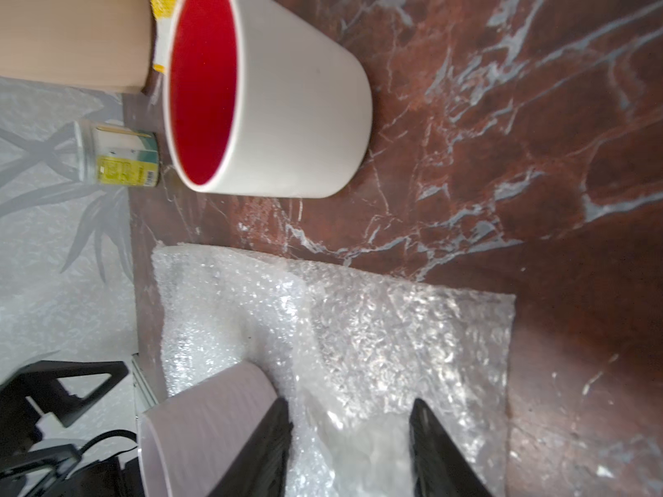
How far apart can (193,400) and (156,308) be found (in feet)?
1.252

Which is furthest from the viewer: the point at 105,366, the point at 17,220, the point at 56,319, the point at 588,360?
the point at 56,319

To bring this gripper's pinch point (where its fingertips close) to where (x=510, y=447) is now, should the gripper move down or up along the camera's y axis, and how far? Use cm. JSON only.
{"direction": "down", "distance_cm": 3.2}

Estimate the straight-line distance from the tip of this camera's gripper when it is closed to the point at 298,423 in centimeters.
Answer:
16.6

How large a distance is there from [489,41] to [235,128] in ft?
0.357

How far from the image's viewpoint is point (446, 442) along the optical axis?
70 mm

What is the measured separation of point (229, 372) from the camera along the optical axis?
0.249 metres

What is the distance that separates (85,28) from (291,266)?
0.404 metres

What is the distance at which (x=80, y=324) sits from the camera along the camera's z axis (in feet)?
2.113

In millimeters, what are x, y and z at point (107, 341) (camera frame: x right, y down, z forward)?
(-521, 202, 682)

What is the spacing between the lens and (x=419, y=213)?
14.2 centimetres

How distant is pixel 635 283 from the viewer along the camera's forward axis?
0.088 m

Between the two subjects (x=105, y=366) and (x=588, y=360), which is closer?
(x=588, y=360)

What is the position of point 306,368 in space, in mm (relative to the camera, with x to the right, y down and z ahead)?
(-19, 87, 218)

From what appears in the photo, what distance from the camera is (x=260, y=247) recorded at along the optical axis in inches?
10.16

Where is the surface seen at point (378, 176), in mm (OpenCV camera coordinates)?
(27, -38, 159)

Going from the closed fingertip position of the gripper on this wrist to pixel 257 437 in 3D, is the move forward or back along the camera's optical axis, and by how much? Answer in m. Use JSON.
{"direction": "back", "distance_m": 0.018}

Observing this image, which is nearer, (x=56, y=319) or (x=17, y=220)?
(x=17, y=220)

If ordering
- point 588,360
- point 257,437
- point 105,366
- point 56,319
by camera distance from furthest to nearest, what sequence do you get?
1. point 56,319
2. point 105,366
3. point 588,360
4. point 257,437

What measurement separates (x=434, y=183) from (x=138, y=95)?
56.1 centimetres

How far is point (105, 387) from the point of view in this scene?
298 mm

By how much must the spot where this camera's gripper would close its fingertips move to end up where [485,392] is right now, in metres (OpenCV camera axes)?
(0.066, 0.011, 0.030)

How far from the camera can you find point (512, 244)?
0.113m

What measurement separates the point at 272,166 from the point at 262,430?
94 mm

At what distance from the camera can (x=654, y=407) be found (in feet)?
0.285

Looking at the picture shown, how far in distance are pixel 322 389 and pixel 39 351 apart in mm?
722

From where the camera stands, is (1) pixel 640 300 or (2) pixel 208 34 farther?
(2) pixel 208 34
